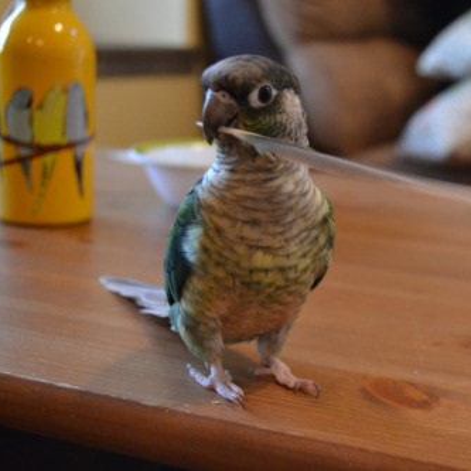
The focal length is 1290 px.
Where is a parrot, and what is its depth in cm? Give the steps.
Pixel: (256, 225)
Edge pixels: (197, 382), (299, 85)
Size in pixels = √((299 - 197)² + (382 - 85)²) = 314 px
Physical size ≈ 12.5 cm
Distance = focal length · physical size / size in pixels = 1290 · 12.5 / 314 = 51.4 cm
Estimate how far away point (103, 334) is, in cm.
60.8
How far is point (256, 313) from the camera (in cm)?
53.0
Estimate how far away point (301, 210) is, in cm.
51.5
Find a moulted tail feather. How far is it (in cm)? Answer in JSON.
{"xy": [402, 178], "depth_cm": 46.2}
